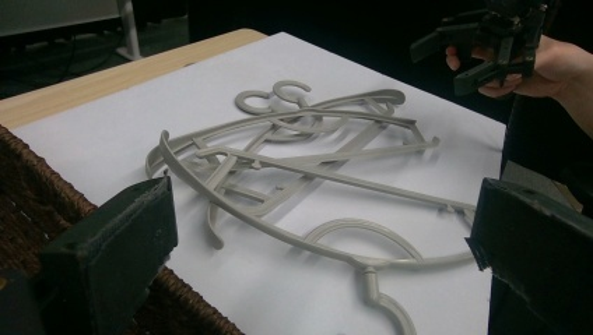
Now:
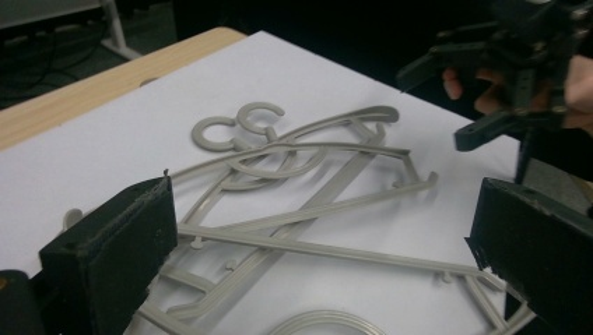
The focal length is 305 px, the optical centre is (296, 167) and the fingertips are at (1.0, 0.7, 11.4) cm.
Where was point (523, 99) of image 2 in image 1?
[505, 54]
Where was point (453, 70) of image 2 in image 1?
[454, 47]
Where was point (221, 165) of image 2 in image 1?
[265, 121]
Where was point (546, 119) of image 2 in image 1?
[521, 67]
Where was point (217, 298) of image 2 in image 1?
[273, 205]
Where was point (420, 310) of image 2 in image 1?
[428, 231]
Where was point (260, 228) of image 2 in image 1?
[303, 162]
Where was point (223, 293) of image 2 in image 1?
[276, 203]
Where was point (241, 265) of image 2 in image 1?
[288, 187]
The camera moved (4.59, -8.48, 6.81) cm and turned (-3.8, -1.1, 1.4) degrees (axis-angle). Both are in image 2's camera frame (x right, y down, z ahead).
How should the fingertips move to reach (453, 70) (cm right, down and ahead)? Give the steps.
Same point in image 1: (454, 47)
Lens distortion: small
Corrected for the turn = (454, 47) rotated by (3.8, 1.1, -1.4) degrees = (463, 17)
Shift in y = 17 - 70 = -53 px
Pixels from centre = 17 - 167 = -150 px
Depth = (focal length × move down - pixels from centre × move ahead) / shift = (305 × (-8.48) - (-150) × 6.81) / (-53) = (-2586.4 - (-1021.5)) / (-53) = -1564.9 / (-53) = 29.5 cm
Right of the camera ≈ 15.3 cm
Down from the camera ≈ -9.6 cm
Offset = (right, down, depth) - fingertips = (15.3, -9.6, 29.5) - (1.0, 0.7, 11.4) = (14.3, -10.3, 18.1) cm
Between the fingers? no
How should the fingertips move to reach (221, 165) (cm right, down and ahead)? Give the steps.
Same point in image 1: (265, 121)
Lens distortion: small
Corrected for the turn = (265, 121) rotated by (3.8, 1.1, -1.4) degrees = (269, 101)
Shift in y = 101 - 165 = -64 px
Pixels from centre = 101 - 167 = -66 px
Depth = (focal length × move down - pixels from centre × move ahead) / shift = (305 × (-8.48) - (-66) × 6.81) / (-64) = (-2586.4 - (-449.46)) / (-64) = -2136.94 / (-64) = 33.4 cm
Right of the camera = (x - centre x) × depth / focal length = (221 - 296) × 33.4 / 305 = -8.2 cm
Down from the camera = (y - centre y) × depth / focal length = (165 - 167) × 33.4 / 305 = -0.2 cm
Offset = (right, down, depth) - fingertips = (-8.2, -0.2, 33.4) - (1.0, 0.7, 11.4) = (-9.2, -0.9, 22.0) cm
Between the fingers? no
